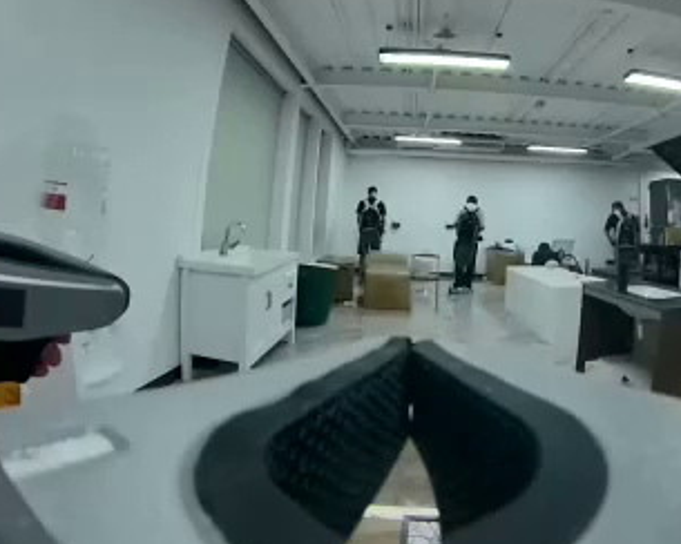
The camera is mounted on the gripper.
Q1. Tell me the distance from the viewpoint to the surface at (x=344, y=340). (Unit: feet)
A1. The surface at (x=344, y=340) sits about 11.0 ft away.

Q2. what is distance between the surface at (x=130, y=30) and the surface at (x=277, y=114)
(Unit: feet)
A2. The distance is about 8.1 ft.

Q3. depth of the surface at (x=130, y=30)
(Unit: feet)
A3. That's 4.5 ft.

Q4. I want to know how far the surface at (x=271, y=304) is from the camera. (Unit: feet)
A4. I'd say 8.4 ft.

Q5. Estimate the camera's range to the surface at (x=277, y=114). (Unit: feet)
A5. About 12.2 ft.

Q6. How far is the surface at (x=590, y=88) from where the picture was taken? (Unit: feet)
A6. 9.8 ft, roughly.

